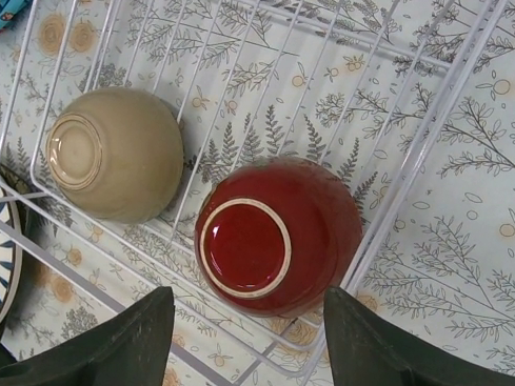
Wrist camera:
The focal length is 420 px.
[request] Is the red bowl located at (278, 227) more than 20 cm in width? True or false?
[reply] False
[request] the depth at the red bowl located at (278, 227), in centimetres?
[reply] 23 cm
